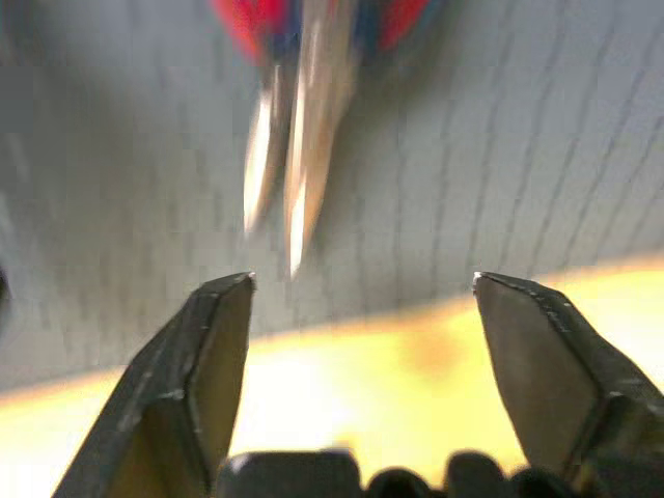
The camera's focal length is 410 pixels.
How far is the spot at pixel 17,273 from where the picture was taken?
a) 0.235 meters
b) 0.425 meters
a
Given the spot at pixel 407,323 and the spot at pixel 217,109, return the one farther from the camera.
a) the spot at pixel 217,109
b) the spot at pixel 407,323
b
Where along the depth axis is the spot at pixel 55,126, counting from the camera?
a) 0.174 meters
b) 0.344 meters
a
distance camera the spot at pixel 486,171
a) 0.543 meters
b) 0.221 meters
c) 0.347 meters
b
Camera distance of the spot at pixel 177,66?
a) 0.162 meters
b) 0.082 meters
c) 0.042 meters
a
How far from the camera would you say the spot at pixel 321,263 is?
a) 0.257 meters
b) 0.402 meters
a
